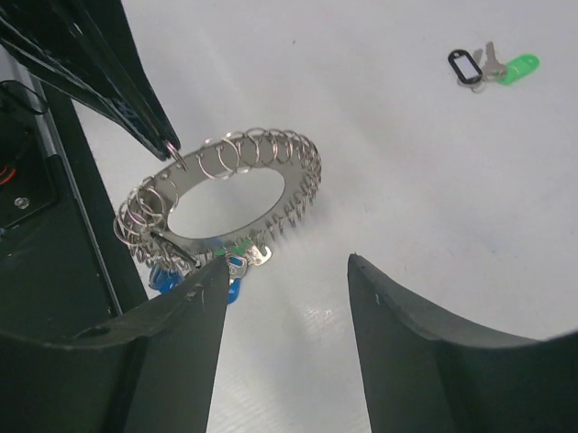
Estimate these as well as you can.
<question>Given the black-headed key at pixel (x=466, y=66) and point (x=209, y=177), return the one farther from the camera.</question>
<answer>The black-headed key at pixel (x=466, y=66) lies farther out.</answer>
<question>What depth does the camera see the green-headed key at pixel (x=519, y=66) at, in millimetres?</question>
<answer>Depth: 371 mm.</answer>
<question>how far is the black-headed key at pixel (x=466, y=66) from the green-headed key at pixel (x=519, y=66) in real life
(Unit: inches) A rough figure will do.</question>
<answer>2 in</answer>
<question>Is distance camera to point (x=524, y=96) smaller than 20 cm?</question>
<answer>no</answer>
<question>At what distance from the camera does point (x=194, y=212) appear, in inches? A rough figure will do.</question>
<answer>Somewhere near 15 in.</answer>
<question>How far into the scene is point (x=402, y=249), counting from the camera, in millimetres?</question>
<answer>Around 329 mm.</answer>
